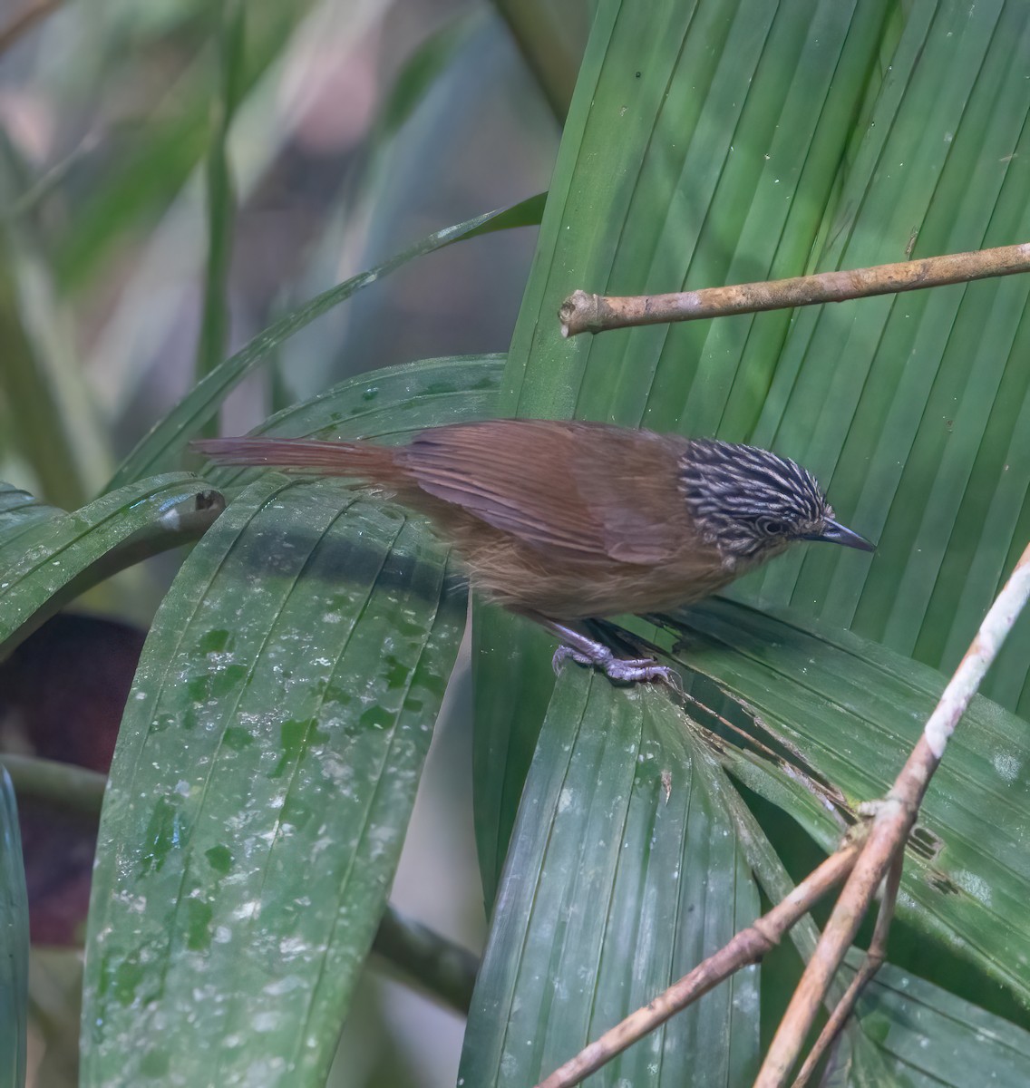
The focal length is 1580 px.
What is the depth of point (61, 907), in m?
0.391
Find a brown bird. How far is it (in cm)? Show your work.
Position in the image: (578, 511)
Edge pixels: (198, 446), (867, 549)
Apparent size = √((867 - 198)² + (549 - 446)²) = 677 px
Real size ≈ 13.8 cm
Distance = focal length × real size / apparent size = 1580 × 13.8 / 677 = 32.2 cm
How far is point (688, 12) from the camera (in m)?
0.308
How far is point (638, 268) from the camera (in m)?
0.312
